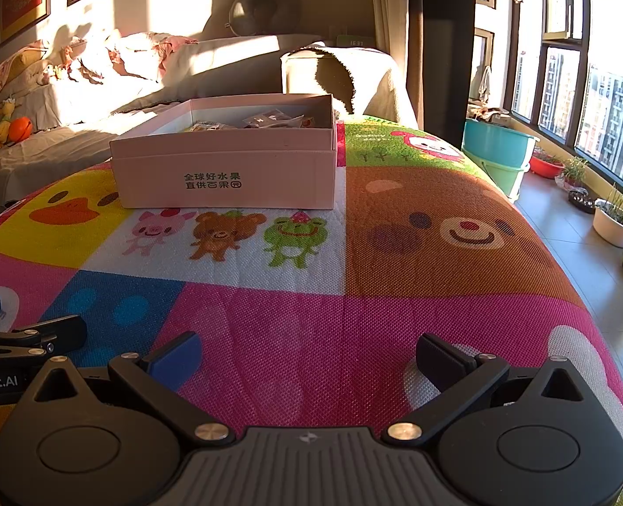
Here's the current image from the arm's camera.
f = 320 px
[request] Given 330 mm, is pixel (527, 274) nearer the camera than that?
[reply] Yes.
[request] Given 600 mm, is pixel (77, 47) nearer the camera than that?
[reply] No.
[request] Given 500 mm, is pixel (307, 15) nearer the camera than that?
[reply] No.
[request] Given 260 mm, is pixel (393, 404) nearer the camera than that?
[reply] Yes.
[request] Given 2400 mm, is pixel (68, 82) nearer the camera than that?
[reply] Yes.
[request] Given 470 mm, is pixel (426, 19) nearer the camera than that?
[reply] No.
